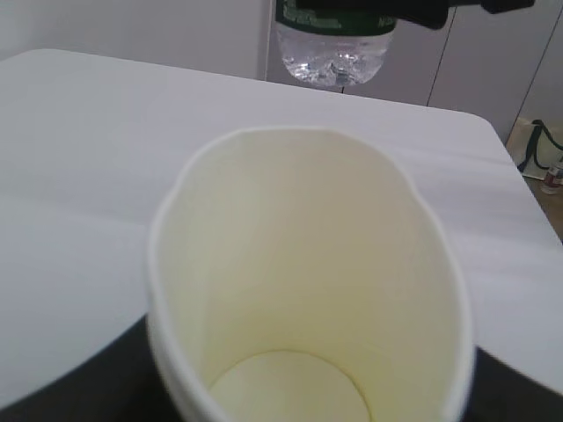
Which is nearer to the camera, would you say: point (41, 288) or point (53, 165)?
point (41, 288)
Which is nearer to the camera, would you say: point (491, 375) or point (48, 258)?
point (491, 375)
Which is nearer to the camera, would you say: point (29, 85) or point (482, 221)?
point (482, 221)
